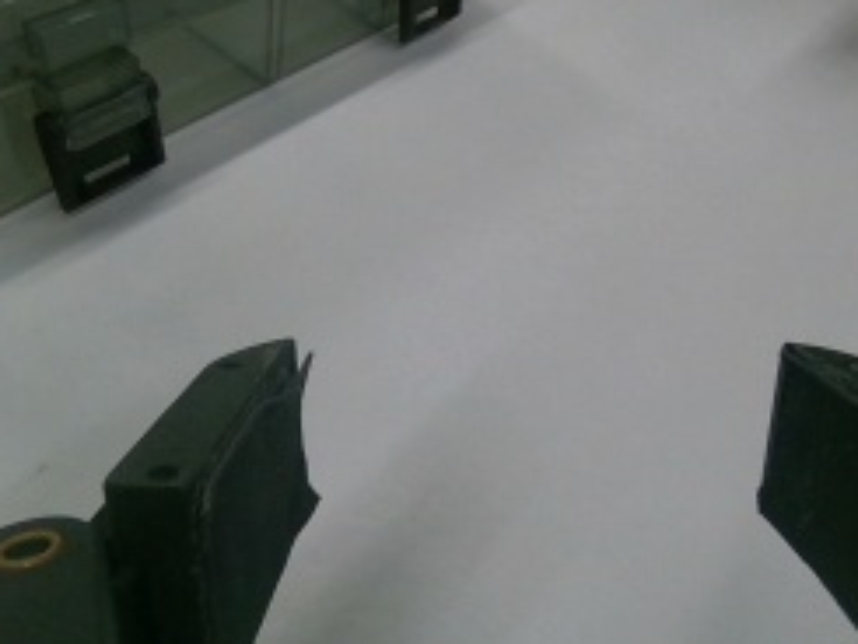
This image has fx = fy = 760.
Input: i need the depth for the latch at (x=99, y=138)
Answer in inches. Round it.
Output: 6
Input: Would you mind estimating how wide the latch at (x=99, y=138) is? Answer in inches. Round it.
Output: 1
